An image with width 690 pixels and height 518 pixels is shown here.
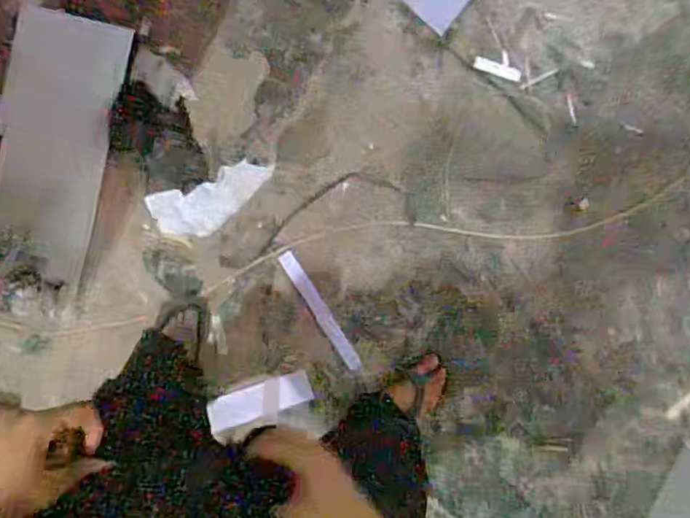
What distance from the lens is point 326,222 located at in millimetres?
1430

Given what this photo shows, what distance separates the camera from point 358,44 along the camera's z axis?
1417 millimetres

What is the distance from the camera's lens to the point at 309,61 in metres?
1.441

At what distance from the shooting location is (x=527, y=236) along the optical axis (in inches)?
53.52

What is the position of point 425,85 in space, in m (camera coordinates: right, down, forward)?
(0.201, -0.430, 1.426)

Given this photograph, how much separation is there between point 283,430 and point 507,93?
99.3cm

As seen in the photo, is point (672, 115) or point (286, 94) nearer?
point (672, 115)

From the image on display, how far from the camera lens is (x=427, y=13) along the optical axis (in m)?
1.383

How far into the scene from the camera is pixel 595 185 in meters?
1.348

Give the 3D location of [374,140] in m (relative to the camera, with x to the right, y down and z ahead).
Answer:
(0.076, -0.300, 1.458)

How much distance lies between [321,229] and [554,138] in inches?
24.68

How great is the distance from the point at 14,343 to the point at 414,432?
3.214 ft

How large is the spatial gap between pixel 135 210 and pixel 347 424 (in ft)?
2.485

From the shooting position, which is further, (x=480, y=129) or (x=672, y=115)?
(x=480, y=129)

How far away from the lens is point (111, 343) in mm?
1517

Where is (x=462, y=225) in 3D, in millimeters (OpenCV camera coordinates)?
(287, -83, 1401)

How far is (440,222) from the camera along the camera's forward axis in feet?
4.611

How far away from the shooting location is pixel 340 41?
1420 mm

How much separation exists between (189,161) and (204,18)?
0.341 meters

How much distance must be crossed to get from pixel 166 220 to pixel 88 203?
0.198 m
